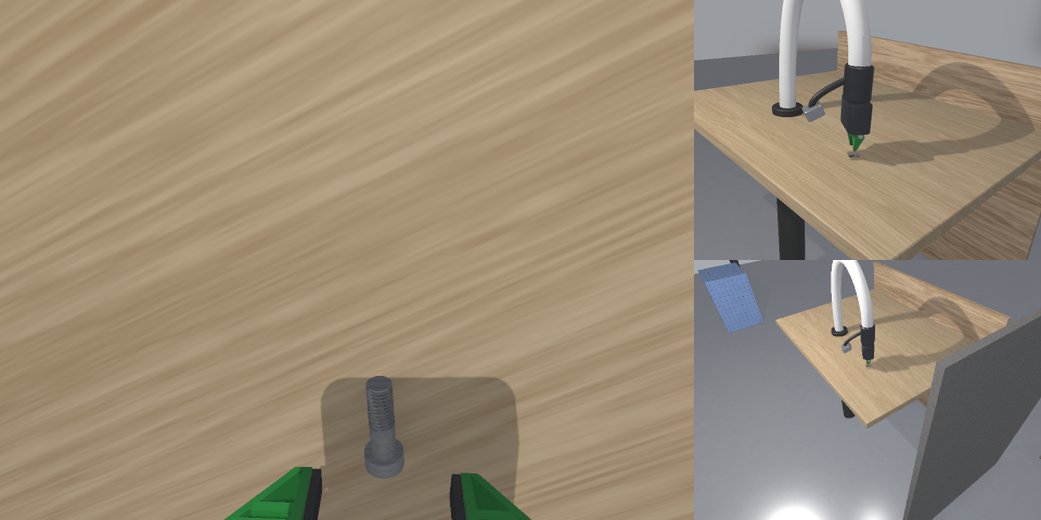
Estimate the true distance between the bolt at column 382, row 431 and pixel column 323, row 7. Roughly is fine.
3 in

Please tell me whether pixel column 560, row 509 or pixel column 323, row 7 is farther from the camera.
pixel column 560, row 509

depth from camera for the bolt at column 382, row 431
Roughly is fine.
5 in

